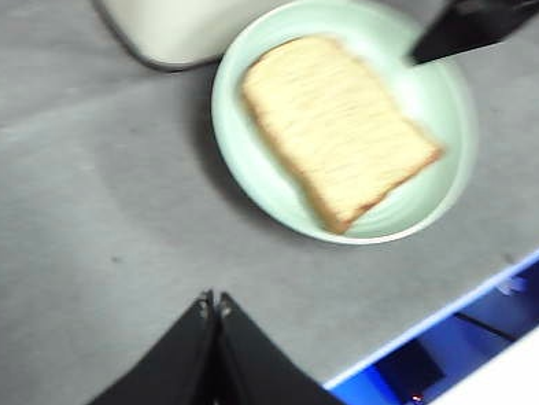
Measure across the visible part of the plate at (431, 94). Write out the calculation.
Real size ≈ 21.4 cm
Endpoints: (213, 121), (475, 121)
Size in pixels = 475 − 213 = 262 px
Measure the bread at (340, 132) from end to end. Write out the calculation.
Real size ≈ 15.8 cm
Endpoints: (274, 48), (387, 192)
Size in pixels = √((387 − 274)² + (192 − 48)²) = 183 px
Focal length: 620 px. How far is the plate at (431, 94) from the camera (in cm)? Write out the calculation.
Distance = focal length × real size / size in pixels = 620 × 21.4 / 262 = 50.6 cm
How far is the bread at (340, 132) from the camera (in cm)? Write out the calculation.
Distance = focal length × real size / size in pixels = 620 × 15.8 / 183 = 53.5 cm
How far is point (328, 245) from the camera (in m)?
0.492
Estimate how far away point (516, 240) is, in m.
0.520
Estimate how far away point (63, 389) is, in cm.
41.2
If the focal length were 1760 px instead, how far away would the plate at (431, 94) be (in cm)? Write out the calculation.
Distance = focal length × real size / size in pixels = 1760 × 21.4 / 262 = 143.8 cm
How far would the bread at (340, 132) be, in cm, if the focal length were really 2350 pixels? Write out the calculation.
Distance = focal length × real size / size in pixels = 2350 × 15.8 / 183 = 202.9 cm
